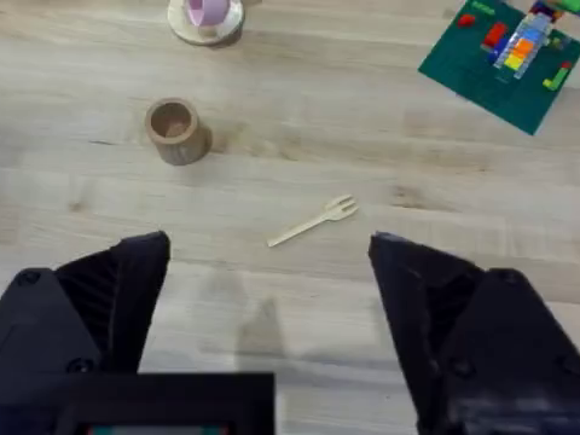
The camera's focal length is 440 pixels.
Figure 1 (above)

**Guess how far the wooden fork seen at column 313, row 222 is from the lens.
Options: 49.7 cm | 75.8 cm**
49.7 cm

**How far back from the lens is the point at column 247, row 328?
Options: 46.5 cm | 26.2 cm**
46.5 cm

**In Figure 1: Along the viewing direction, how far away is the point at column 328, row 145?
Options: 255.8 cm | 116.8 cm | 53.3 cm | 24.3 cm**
53.3 cm

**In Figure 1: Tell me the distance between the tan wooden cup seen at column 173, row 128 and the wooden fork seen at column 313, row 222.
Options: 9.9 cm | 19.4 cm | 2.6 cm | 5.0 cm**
19.4 cm

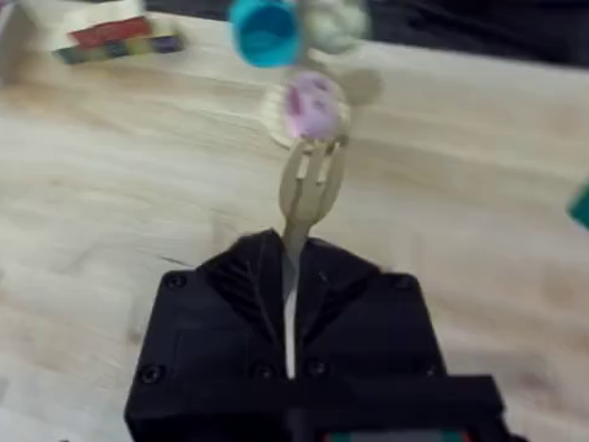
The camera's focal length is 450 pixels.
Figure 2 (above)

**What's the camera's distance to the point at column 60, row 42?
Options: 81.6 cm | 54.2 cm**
54.2 cm

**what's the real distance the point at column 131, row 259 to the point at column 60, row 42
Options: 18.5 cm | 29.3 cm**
29.3 cm

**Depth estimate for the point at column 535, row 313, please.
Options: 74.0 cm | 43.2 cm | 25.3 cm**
43.2 cm

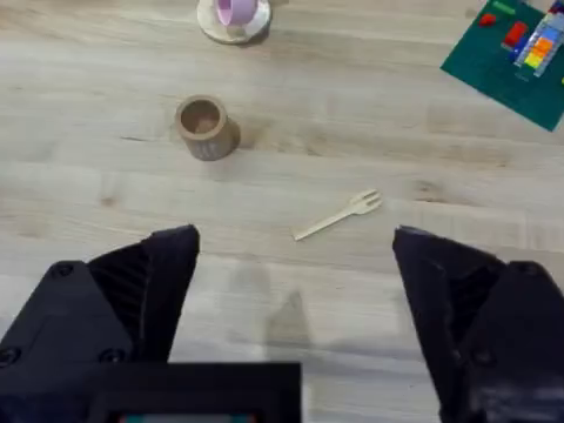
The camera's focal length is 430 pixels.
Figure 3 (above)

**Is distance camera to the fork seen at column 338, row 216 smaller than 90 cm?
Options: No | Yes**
Yes

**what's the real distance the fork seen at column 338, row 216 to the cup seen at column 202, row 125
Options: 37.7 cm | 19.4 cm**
19.4 cm

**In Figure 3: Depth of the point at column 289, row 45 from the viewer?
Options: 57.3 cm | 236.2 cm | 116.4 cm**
57.3 cm

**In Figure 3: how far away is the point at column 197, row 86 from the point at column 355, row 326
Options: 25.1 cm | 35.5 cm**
35.5 cm

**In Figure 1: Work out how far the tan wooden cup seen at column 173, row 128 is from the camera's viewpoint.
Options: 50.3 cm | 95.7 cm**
50.3 cm

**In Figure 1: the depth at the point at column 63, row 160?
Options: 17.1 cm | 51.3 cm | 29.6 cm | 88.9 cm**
51.3 cm

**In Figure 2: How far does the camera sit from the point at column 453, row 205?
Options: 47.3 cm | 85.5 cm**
47.3 cm

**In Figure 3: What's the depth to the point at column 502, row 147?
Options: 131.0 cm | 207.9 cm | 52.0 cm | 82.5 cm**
52.0 cm

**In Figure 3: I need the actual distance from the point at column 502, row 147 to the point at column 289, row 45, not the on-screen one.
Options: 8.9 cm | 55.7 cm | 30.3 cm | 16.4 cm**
30.3 cm

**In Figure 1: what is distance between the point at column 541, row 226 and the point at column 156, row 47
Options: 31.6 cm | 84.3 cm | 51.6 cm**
51.6 cm

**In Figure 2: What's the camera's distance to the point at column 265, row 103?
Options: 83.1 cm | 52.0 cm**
52.0 cm

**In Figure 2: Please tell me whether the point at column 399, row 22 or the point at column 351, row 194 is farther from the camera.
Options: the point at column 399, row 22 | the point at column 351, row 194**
the point at column 399, row 22

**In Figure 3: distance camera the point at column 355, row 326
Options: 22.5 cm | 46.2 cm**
46.2 cm

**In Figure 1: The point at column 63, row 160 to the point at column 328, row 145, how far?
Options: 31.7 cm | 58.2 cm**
31.7 cm

